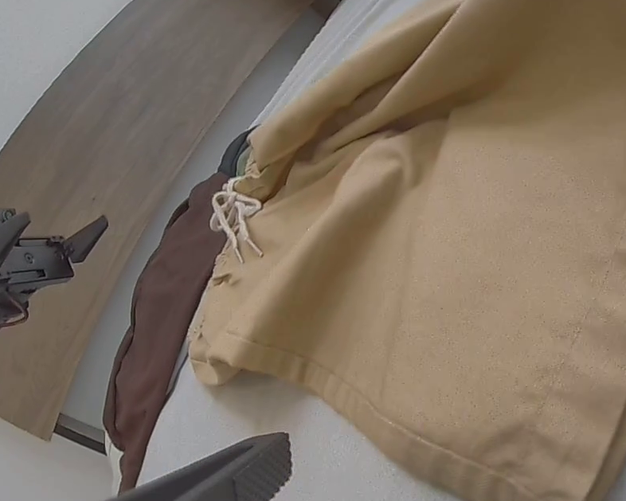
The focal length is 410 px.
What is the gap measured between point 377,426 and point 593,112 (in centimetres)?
13.6

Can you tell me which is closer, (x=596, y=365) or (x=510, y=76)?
(x=596, y=365)

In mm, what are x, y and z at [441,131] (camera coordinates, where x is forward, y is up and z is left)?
(201, 62, -63)

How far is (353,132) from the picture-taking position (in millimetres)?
270

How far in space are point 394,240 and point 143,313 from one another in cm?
46.5

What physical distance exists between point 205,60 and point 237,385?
1.06 metres

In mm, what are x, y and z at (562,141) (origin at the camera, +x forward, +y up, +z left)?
(122, 39, -84)

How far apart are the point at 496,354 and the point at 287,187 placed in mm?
293

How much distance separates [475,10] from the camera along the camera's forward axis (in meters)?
0.15

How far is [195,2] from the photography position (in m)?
1.12

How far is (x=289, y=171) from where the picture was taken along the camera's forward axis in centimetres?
39.0

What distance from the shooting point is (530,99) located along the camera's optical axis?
14.5 cm

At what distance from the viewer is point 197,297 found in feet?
1.60

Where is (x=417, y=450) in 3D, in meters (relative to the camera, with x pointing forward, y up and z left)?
(0.121, -0.063, -0.029)

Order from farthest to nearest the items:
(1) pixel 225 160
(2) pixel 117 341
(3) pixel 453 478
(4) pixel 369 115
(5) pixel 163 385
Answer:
(2) pixel 117 341
(1) pixel 225 160
(5) pixel 163 385
(4) pixel 369 115
(3) pixel 453 478

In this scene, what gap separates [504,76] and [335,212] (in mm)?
106

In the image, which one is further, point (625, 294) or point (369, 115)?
point (369, 115)

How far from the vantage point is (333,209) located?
0.710 ft

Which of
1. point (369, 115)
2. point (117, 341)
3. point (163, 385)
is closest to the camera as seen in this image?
point (369, 115)

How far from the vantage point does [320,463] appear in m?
0.17

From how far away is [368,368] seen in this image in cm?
16.3

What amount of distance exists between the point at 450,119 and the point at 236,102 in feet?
3.44

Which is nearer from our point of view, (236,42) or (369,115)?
(369,115)
